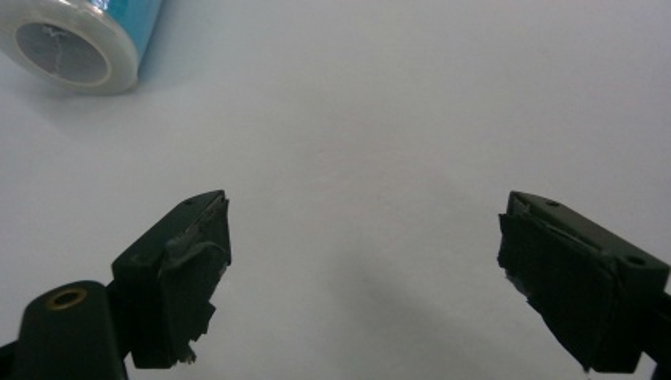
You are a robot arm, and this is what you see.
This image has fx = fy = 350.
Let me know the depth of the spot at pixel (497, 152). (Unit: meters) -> Approx. 0.187 meters
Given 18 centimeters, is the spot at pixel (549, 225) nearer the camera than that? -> Yep
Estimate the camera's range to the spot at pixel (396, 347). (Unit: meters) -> Approx. 0.142 meters
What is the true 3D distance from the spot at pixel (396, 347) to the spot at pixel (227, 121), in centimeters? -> Approx. 14.2 centimeters
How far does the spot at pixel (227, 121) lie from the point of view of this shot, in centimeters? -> Approx. 19.0 centimeters
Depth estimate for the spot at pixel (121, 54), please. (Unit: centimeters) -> Approx. 16.8 centimeters
